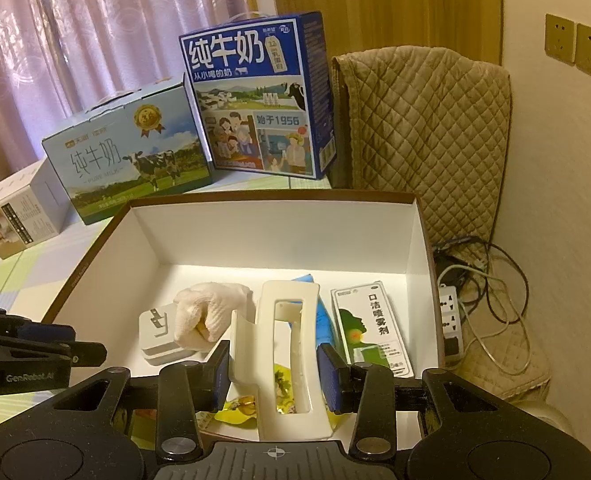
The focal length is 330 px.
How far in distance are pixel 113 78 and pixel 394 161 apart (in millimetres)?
1266

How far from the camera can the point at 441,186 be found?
0.704 m

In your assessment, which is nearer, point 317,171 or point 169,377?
point 169,377

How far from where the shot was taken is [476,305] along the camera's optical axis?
70.9 centimetres

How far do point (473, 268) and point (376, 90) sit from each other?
0.495m

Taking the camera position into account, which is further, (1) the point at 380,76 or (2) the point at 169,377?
(1) the point at 380,76

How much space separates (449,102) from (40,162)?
87.5cm

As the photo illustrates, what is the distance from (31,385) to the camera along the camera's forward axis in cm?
12.0

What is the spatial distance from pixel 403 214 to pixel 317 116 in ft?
0.829

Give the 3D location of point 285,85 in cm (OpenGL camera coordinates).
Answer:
(-1.2, 23.5, -46.9)

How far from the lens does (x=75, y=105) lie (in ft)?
3.949

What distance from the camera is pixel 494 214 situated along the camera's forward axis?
0.759 meters

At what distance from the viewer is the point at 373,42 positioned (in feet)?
1.822

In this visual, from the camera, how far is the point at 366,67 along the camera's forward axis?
1.770 ft

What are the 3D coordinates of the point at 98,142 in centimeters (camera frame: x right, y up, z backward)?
(-33.1, 17.5, -48.0)

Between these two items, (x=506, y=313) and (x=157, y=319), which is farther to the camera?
(x=506, y=313)

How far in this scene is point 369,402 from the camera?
2.84 inches

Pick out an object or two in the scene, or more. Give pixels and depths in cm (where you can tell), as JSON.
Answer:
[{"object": "small carton", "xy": [14, 221], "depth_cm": 50.1}, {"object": "white hair clip", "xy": [281, 341]}]
